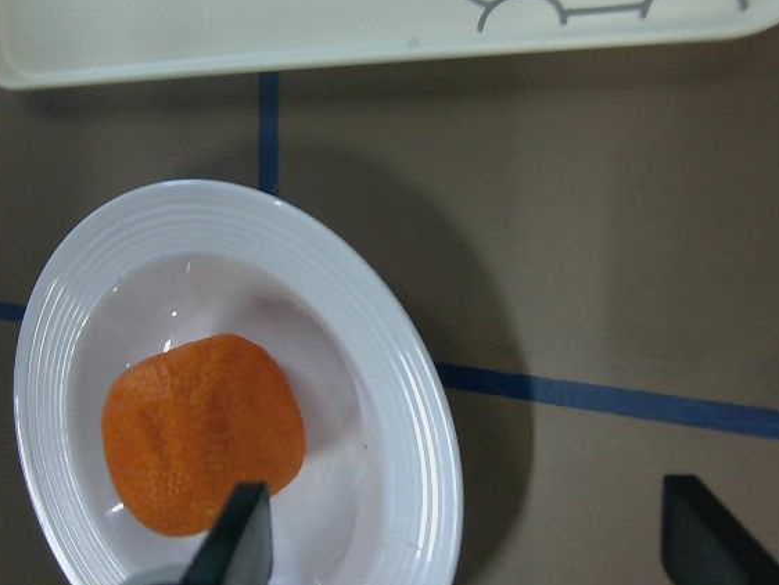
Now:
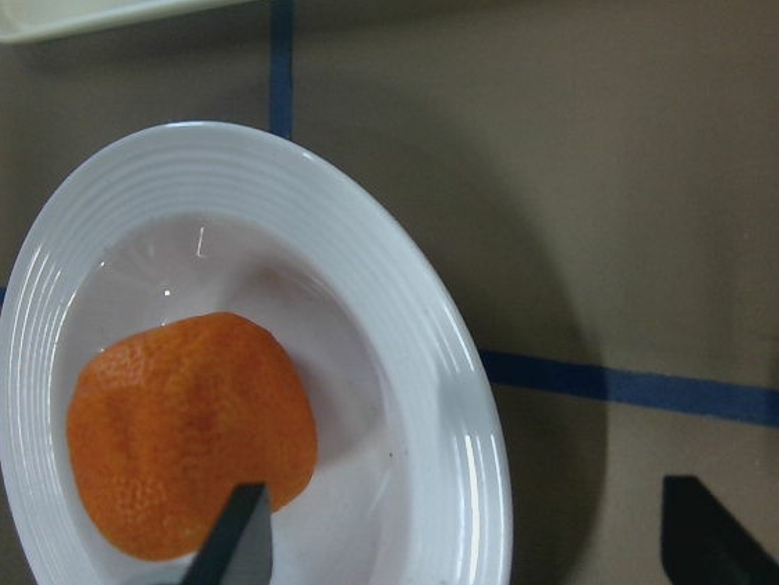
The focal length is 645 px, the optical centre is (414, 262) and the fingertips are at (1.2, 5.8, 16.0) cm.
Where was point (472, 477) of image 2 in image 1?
[432, 464]
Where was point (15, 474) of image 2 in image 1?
[35, 468]
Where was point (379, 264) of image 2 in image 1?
[356, 298]
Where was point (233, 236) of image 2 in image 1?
[232, 271]
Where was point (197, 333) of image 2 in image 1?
[210, 354]
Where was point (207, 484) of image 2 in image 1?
[224, 475]
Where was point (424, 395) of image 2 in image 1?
[395, 402]
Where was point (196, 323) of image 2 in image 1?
[207, 346]
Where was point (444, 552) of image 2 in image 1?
[411, 521]
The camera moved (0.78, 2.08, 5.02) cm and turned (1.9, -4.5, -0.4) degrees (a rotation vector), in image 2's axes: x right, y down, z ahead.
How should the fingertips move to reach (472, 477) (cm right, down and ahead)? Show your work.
Match in image 1: (432, 464)
Lens distortion: small, but the shift is too small to rely on once the turn is undone
Depth: about 17.2 cm
Right of the camera = (x - centre x) * depth / focal length = (472 - 414) * 17.2 / 645 = 1.5 cm
Down from the camera = (y - centre y) * depth / focal length = (477 - 262) * 17.2 / 645 = 5.7 cm
Offset = (right, down, depth) - fingertips = (1.5, 5.7, 17.2) - (1.2, 5.8, 16.0) = (0.3, -0.1, 1.2) cm
Between the fingers? maybe
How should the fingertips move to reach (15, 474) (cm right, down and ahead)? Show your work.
Match in image 1: (35, 468)
Lens distortion: small
Corrected for the turn = (35, 468) rotated by (-1.9, 4.5, 0.4) degrees = (95, 480)
Parallax in x = 95 - 15 = 80 px
Pixels from centre = 95 - 414 = -319 px
Depth = (focal length * move right - pixels from centre * move ahead) / parallax = (645 * 0.78 - (-319) * 5.02) / 80 = (503.1 - (-1601.38)) / 80 = 2104.48 / 80 = 26.3 cm
Right of the camera = (x - centre x) * depth / focal length = (15 - 414) * 26.3 / 645 = -16.3 cm
Down from the camera = (y - centre y) * depth / focal length = (474 - 262) * 26.3 / 645 = 8.6 cm
Offset = (right, down, depth) - fingertips = (-16.3, 8.6, 26.3) - (1.2, 5.8, 16.0) = (-17.5, 2.8, 10.3) cm
Between the fingers? no
